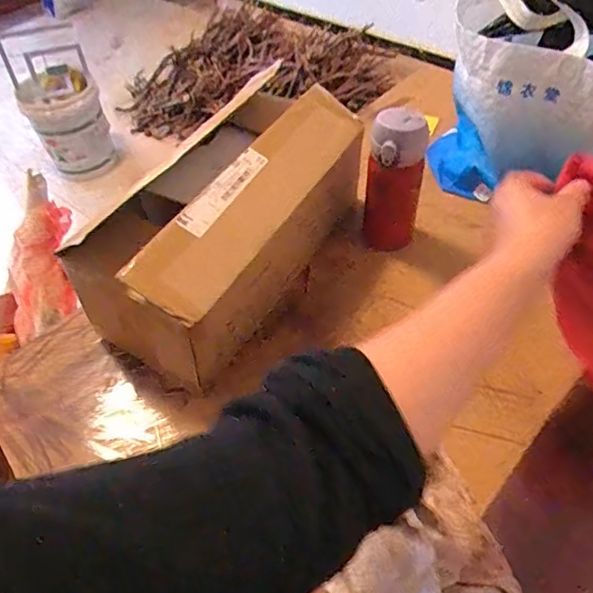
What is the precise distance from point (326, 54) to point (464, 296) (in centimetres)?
221.6

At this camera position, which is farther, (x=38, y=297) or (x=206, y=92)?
(x=206, y=92)

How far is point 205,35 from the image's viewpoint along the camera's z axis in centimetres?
255.9

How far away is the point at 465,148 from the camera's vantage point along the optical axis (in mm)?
739

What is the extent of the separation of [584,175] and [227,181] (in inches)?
13.08

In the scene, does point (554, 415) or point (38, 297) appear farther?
point (38, 297)

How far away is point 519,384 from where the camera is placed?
0.51m

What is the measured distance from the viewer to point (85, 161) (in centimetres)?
225.7

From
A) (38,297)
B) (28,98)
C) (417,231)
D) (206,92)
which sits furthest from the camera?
(206,92)

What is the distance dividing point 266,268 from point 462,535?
1.006ft

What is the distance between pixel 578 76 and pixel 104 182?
2.18 meters

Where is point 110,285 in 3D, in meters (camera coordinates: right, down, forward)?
(-0.189, -0.011, 0.526)

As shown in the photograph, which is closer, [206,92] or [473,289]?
[473,289]

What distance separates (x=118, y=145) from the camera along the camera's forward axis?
220.3cm

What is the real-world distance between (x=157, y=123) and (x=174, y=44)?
0.44 metres

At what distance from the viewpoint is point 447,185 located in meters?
0.75

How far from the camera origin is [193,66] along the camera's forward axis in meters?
2.45

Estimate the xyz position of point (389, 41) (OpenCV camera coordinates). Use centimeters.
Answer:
(41.8, -114.6, 233.7)

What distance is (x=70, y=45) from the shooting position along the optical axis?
2.24 meters

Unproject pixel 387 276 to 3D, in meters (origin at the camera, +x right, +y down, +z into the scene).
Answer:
(0.111, -0.024, 0.638)

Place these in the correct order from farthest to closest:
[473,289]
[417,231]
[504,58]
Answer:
[417,231] → [504,58] → [473,289]

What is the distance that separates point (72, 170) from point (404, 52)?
63.20 inches

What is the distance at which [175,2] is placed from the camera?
2.47m
